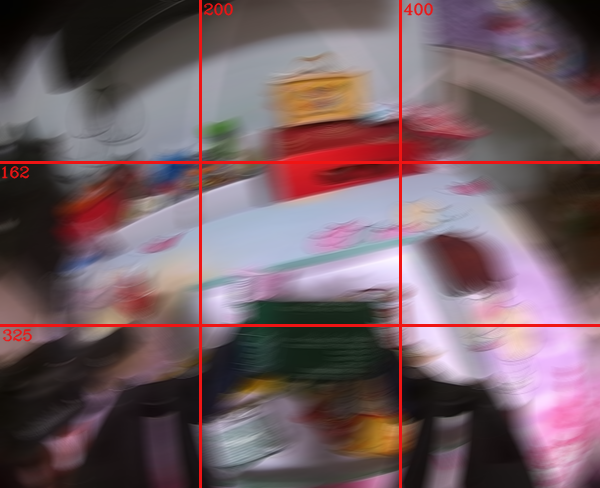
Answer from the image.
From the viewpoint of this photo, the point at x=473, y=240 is 25.5 cm away.
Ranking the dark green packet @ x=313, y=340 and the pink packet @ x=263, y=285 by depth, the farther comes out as the pink packet.
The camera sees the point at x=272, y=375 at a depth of 9.8 cm.
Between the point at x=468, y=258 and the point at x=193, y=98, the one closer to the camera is the point at x=468, y=258.
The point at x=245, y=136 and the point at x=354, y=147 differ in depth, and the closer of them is the point at x=354, y=147.
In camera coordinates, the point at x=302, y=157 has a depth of 41.8 cm.
